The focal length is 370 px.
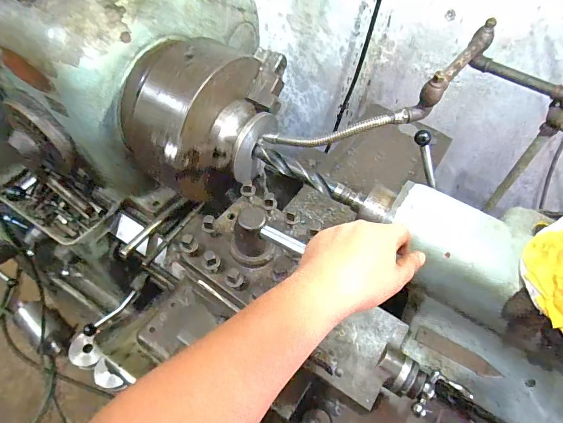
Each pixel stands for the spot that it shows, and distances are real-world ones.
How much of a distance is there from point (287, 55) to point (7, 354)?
1.401m

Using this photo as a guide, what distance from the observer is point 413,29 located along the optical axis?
3.253 ft

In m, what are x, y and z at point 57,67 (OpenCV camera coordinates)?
(-0.321, -0.205, 0.548)

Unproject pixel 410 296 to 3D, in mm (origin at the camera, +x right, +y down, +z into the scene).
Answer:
(216, 142, 611)

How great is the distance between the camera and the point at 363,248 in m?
0.342

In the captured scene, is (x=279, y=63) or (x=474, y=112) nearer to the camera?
(x=279, y=63)

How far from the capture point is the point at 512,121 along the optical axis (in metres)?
0.981

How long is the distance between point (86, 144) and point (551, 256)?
737 mm

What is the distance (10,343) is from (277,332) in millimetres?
1386

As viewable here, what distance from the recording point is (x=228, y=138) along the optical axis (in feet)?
1.983

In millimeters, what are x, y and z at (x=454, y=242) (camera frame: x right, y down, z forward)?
(229, 41, 482)

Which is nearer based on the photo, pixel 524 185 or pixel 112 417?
pixel 112 417

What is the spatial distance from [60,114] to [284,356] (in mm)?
571

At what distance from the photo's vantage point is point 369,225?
36.9cm

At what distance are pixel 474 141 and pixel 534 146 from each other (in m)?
0.489

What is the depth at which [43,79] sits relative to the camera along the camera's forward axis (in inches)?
23.18

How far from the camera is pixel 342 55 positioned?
1151 mm

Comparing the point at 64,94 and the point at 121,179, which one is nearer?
the point at 64,94

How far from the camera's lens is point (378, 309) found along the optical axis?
0.547 metres

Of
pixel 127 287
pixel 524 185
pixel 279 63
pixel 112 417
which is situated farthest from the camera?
pixel 524 185

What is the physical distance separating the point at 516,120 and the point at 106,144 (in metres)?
0.983

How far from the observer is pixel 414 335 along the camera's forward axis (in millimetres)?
588

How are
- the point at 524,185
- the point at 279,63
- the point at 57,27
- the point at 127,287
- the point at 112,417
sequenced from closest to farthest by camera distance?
the point at 112,417, the point at 57,27, the point at 279,63, the point at 127,287, the point at 524,185
